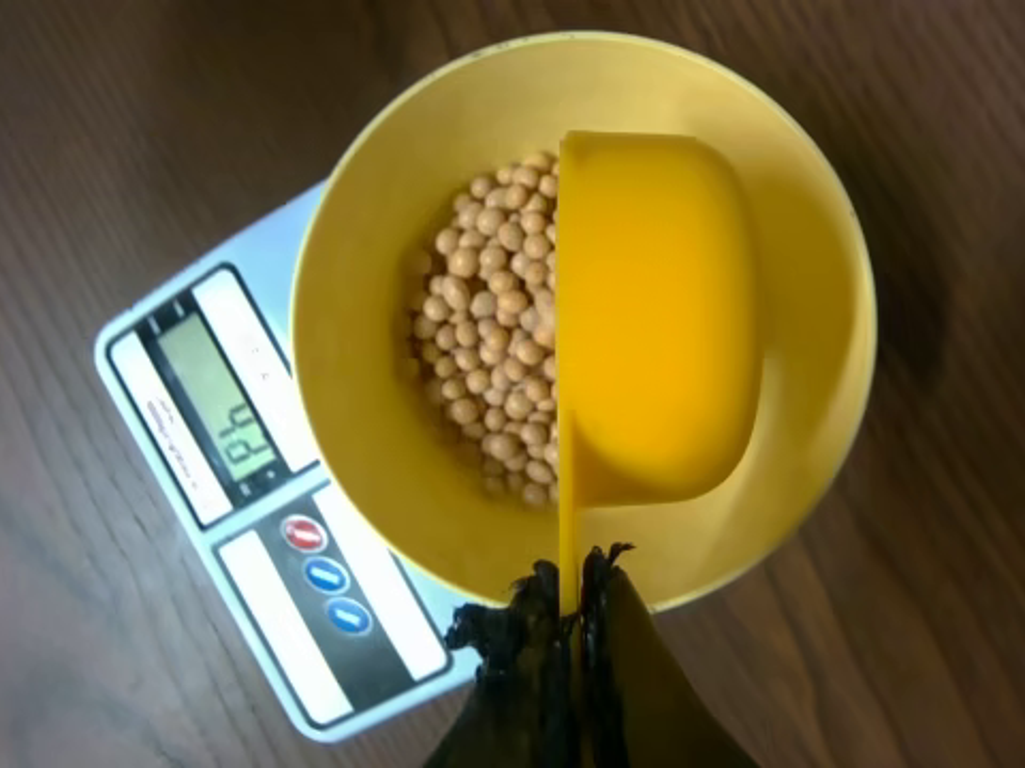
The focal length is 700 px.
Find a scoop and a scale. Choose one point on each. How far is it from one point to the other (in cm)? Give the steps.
Scoop: at (656, 312), depth ≈ 9.6 cm
Scale: at (342, 615), depth ≈ 21.1 cm
Difference in the image plane ≈ 11.3 cm
Depth difference = 21.1 - 9.6 = 11.5 cm
Distance = √(difference in the image plane² + depth difference²) = √(11.3² + 11.5²) = 16.1 cm
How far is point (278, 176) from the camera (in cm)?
22.8
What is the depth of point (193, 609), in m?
0.23
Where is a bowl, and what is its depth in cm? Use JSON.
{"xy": [543, 86], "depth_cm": 14.8}
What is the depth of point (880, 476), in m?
0.22
